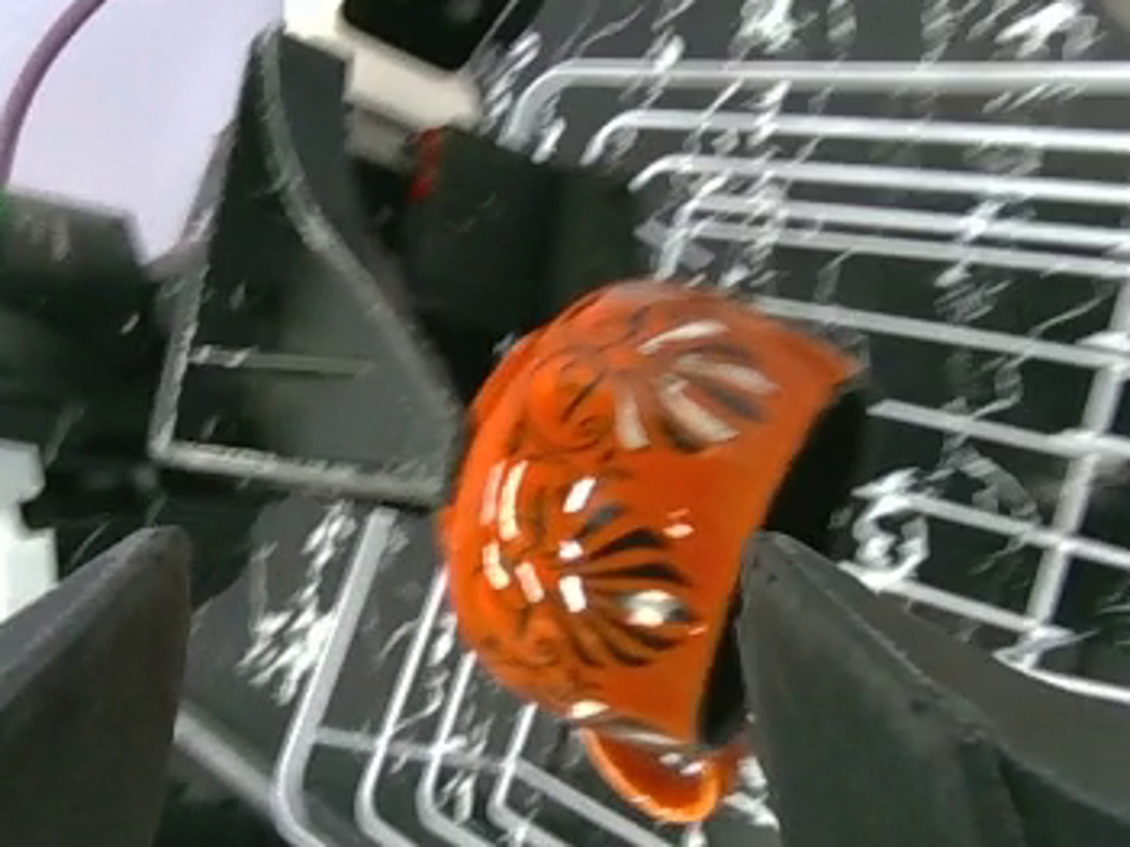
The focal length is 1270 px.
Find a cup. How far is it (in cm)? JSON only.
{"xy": [635, 484], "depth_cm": 19.3}
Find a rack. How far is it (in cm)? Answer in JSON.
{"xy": [1038, 352], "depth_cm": 44.2}
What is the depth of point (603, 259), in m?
0.324
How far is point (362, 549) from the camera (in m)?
0.636
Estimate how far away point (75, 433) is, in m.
0.361
